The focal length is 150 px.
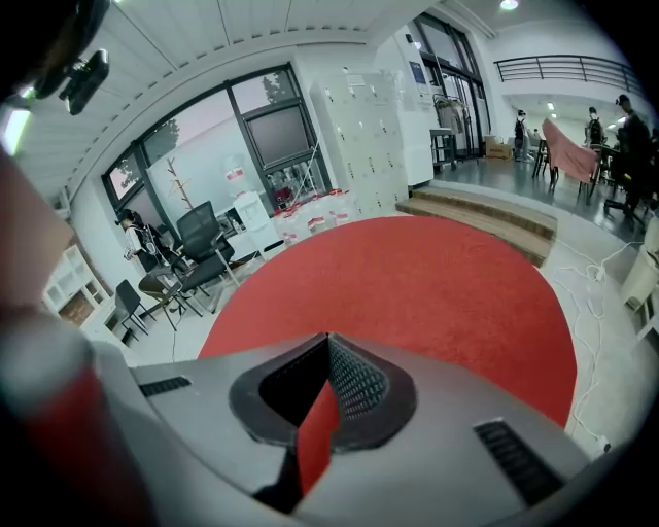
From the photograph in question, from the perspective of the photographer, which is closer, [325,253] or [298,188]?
[325,253]

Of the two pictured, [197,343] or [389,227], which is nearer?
[389,227]

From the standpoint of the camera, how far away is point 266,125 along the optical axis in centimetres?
160.7

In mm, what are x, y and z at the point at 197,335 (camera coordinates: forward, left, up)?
(1085, 1252, -709)

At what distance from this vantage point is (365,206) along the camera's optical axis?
1.813 meters

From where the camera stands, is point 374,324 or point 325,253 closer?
point 374,324

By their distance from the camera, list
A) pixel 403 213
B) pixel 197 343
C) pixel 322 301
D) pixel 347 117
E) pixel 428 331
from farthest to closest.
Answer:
pixel 403 213 > pixel 347 117 > pixel 197 343 > pixel 322 301 > pixel 428 331

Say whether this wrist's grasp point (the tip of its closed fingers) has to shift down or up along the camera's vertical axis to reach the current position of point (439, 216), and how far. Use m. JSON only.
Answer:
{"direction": "up", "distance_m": 0.484}

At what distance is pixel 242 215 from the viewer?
1.536 m

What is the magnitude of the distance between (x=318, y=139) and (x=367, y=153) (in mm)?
762

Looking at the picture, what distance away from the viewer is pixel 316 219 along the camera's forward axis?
1894mm

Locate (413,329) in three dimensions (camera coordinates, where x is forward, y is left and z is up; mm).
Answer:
(124, -74, -65)

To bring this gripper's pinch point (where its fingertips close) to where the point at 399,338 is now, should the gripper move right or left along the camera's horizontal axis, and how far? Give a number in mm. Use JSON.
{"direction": "right", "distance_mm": 67}

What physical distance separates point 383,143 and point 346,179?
25.25 inches

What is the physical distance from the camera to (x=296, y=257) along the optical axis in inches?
12.57

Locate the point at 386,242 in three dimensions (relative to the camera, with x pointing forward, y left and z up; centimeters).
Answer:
(26.3, -9.6, 2.9)

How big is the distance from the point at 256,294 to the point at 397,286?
0.221 metres

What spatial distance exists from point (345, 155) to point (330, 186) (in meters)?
0.762

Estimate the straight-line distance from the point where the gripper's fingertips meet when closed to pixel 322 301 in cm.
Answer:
8.5

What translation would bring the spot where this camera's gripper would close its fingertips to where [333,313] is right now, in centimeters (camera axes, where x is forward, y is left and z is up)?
(6.3, -0.8, -0.9)

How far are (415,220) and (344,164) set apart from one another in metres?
1.553

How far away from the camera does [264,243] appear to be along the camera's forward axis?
68.53 inches

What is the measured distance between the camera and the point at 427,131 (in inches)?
59.89

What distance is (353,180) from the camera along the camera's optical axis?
1639mm

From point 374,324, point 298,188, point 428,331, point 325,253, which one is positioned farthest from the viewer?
point 298,188

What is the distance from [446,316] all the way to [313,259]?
227 millimetres

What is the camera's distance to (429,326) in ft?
0.396
